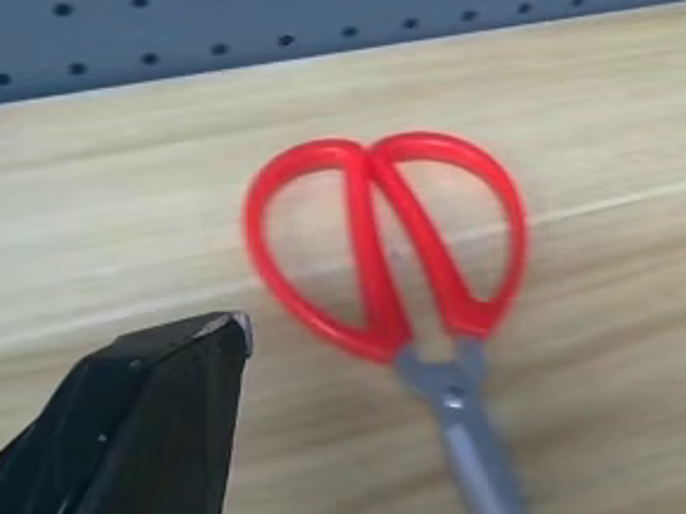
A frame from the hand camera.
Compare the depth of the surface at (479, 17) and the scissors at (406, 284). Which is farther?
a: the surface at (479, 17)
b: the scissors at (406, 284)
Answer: a: the surface at (479, 17)
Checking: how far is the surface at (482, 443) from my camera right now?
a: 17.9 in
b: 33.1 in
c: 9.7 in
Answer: c: 9.7 in
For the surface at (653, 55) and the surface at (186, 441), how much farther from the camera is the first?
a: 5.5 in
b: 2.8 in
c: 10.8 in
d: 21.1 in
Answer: c: 10.8 in
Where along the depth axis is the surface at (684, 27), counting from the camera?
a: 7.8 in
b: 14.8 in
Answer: b: 14.8 in
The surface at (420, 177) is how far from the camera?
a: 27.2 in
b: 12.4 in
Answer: b: 12.4 in
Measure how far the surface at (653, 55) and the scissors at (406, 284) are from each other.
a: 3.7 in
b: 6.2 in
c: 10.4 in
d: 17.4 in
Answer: b: 6.2 in
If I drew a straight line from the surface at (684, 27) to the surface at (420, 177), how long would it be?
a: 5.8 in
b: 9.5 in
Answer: a: 5.8 in
